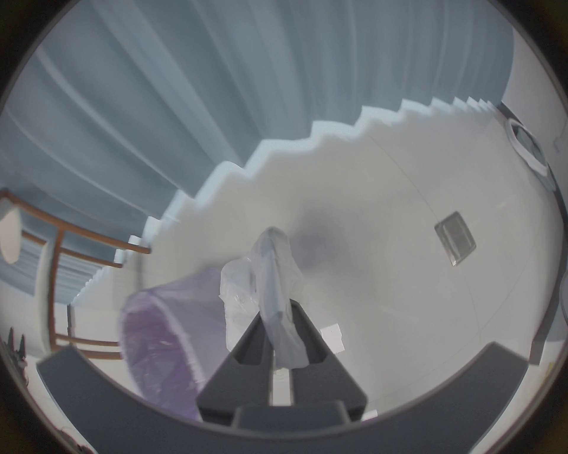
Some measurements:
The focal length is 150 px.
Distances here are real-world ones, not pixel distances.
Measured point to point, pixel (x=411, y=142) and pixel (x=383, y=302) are 50.8 cm apart.
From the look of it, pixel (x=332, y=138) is 46.0 cm from the camera.
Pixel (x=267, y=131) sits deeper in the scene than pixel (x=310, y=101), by 9.3 cm.
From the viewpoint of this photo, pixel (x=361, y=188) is 38.1 cm away.
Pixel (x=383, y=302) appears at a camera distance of 28.0 cm.
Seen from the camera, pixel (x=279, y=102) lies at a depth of 34.4 cm.
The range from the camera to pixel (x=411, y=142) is 38.0 cm.
